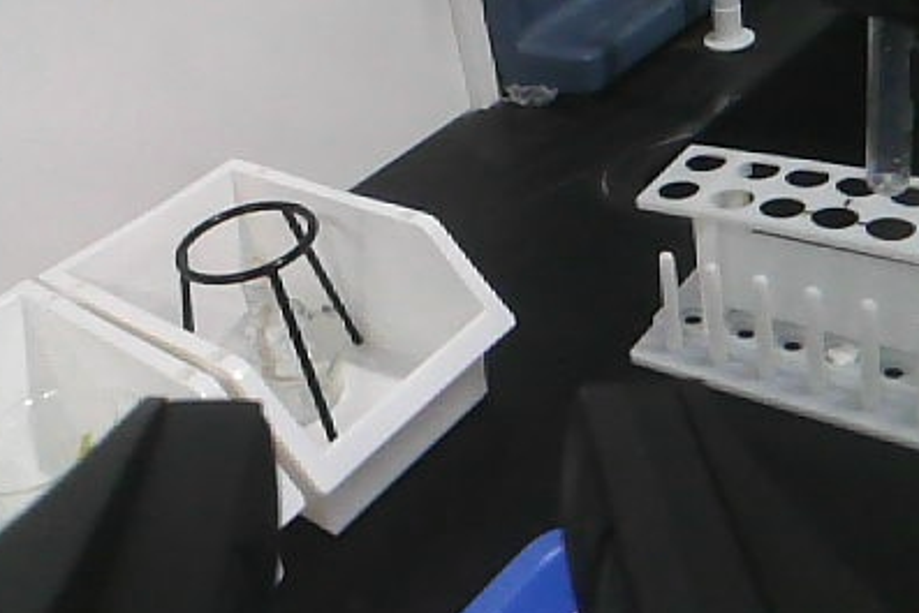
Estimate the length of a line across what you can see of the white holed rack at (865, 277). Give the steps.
Actual size ~ 12.0 cm
Edge pixels: (839, 423), (880, 198)
Size in pixels = sqrt((880 - 839)**2 + (423 - 198)**2) = 229 px
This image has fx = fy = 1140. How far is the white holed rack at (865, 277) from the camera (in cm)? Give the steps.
Depth = focal length * actual size / size in pixels = 1140 * 12.0 / 229 = 59.7 cm
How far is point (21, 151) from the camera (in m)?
0.729
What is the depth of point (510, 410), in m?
0.663
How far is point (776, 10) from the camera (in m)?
1.074
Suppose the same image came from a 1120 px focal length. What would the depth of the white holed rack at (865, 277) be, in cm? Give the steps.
Depth = focal length * actual size / size in pixels = 1120 * 12.0 / 229 = 58.7 cm
